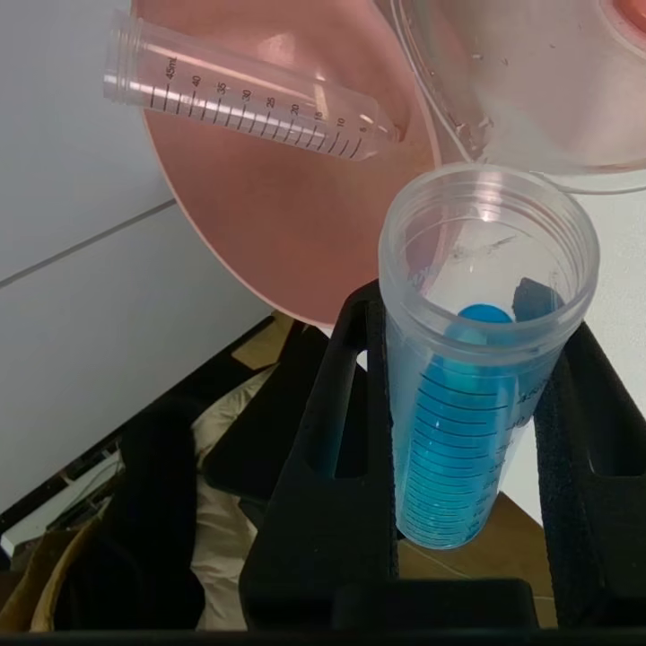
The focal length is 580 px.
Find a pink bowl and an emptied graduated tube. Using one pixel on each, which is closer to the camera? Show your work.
Pink bowl: at (284, 205), depth ~ 27.9 cm
Emptied graduated tube: at (173, 74), depth ~ 20.6 cm
Depths: 20.6 < 27.9
Closer to the camera: emptied graduated tube
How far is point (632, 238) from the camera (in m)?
0.23
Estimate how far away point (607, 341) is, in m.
0.27
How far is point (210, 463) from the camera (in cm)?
79.3
